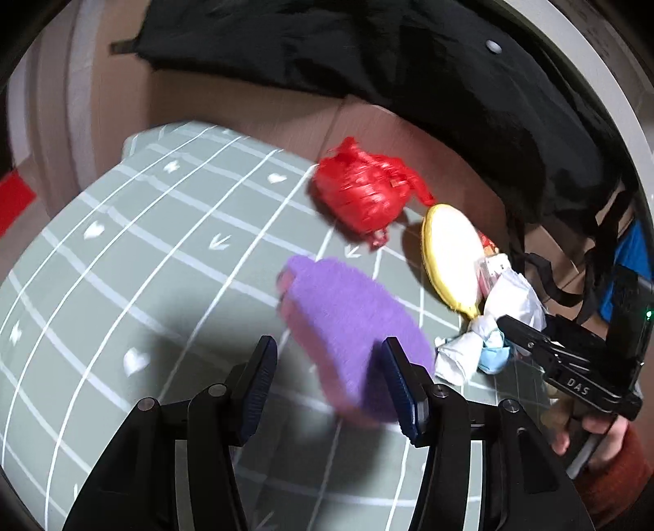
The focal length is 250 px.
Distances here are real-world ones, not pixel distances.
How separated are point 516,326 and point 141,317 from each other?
0.27m

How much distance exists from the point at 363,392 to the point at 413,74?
257 mm

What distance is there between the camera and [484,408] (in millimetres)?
65

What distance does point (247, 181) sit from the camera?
0.21 metres

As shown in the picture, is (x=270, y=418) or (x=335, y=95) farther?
(x=335, y=95)

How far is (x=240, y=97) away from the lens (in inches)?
8.99

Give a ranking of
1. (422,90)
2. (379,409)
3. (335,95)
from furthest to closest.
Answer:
1. (335,95)
2. (422,90)
3. (379,409)

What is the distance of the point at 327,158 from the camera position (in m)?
0.20

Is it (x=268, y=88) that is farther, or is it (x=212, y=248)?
(x=268, y=88)

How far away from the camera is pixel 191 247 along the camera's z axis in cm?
15.1

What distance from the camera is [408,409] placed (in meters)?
0.07

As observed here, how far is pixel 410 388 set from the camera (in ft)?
0.25

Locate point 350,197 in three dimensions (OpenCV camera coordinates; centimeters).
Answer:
(1.7, -5.7, 17.6)

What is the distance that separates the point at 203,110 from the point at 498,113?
0.33 metres

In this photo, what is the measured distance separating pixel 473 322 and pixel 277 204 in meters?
0.20

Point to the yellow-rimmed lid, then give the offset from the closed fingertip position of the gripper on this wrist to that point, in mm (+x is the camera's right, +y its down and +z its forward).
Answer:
(449,257), offset (109, -52, 76)

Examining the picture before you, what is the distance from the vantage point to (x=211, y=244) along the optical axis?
15.9 cm

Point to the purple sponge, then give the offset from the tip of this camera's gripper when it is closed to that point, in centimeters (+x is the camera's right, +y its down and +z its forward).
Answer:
(351, 322), offset (1.2, -1.2, -0.8)

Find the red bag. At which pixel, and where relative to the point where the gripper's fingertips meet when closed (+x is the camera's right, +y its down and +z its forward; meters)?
(363, 191), offset (0.026, -0.096, 0.044)

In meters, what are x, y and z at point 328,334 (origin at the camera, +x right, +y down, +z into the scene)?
(0.000, 0.028, 0.117)
